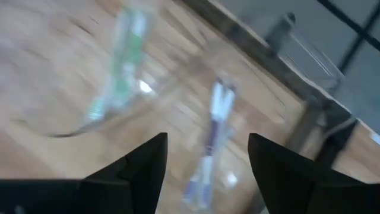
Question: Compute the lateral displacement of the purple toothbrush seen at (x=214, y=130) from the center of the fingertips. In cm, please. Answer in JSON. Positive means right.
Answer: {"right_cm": 2.7}

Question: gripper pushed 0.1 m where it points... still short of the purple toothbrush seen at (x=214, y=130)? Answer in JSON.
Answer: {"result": true}

